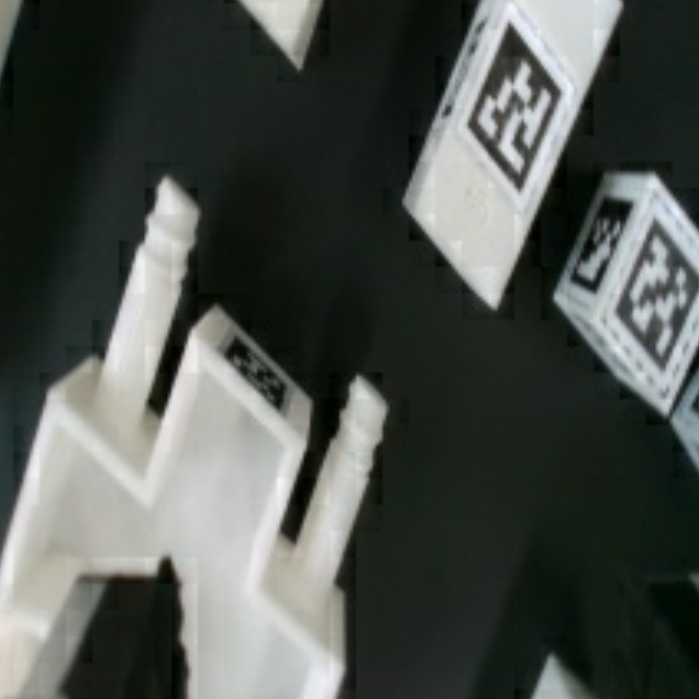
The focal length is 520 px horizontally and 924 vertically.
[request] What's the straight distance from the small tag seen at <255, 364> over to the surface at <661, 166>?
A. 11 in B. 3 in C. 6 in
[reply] C
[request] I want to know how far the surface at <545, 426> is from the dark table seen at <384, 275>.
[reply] 3 in.
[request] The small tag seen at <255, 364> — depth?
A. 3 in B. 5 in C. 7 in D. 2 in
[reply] C
